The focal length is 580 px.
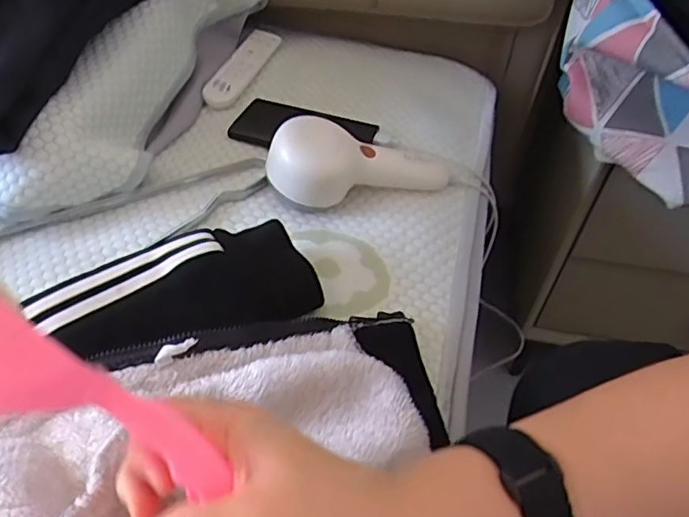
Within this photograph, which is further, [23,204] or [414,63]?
[414,63]

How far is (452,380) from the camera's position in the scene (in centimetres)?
44.0

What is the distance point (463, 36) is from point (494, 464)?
1.968 ft

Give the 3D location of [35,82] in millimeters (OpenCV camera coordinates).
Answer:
(-266, -150, 488)

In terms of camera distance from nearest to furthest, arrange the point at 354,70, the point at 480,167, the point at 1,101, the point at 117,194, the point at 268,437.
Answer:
1. the point at 268,437
2. the point at 1,101
3. the point at 117,194
4. the point at 480,167
5. the point at 354,70

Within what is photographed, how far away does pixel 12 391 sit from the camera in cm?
16.4

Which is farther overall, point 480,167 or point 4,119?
point 480,167

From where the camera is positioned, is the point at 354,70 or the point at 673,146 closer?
the point at 673,146

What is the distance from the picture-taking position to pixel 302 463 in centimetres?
23.6

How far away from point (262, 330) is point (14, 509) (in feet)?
0.59

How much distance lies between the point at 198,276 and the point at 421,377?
17.5cm

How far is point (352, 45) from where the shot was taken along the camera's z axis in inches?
30.74

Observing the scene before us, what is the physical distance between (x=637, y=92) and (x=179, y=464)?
0.59 meters

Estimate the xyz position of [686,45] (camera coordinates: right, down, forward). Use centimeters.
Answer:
(30.1, -18.8, 57.4)

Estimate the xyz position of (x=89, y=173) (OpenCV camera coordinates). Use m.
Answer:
(-0.225, -0.074, 0.498)

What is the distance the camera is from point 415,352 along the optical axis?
0.42 m

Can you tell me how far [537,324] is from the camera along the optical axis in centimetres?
89.8

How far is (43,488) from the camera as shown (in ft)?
0.90

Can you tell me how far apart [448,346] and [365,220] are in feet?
0.46

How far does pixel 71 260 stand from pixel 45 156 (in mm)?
89

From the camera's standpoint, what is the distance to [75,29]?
1.728 feet

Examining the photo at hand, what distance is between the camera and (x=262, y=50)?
713 mm

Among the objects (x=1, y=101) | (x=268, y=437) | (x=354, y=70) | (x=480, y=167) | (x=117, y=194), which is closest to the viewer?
(x=268, y=437)
